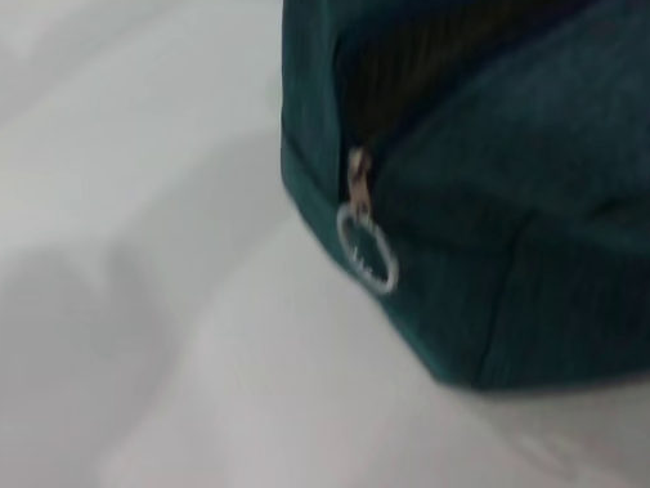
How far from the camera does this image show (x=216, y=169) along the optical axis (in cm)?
42.8

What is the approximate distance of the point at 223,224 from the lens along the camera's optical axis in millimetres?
394

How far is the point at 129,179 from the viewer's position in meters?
0.439

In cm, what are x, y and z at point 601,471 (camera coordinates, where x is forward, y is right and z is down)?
(26.3, 9.3, 7.6)

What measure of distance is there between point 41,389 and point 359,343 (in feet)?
0.475

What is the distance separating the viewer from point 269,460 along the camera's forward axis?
0.296 metres

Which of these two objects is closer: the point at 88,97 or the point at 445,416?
the point at 445,416

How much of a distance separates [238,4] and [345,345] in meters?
0.312

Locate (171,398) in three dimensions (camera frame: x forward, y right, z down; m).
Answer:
(0.326, -0.064, 0.065)

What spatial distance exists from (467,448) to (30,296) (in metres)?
0.232

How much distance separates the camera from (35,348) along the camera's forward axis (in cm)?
36.5

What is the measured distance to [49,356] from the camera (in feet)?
1.181

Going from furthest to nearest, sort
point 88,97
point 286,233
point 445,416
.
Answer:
point 88,97 → point 286,233 → point 445,416

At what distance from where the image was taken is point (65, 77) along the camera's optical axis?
52.7 cm

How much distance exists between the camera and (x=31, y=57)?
552 mm

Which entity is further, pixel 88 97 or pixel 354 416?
pixel 88 97

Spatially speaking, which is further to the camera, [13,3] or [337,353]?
[13,3]

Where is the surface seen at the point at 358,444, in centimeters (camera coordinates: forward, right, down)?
(29.1, 1.2, 7.5)

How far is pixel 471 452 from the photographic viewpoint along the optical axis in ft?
0.915

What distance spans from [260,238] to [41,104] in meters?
0.218

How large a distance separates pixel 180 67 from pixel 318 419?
28.9cm

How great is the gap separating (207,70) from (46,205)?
5.30 inches

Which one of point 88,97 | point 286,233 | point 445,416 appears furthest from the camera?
point 88,97
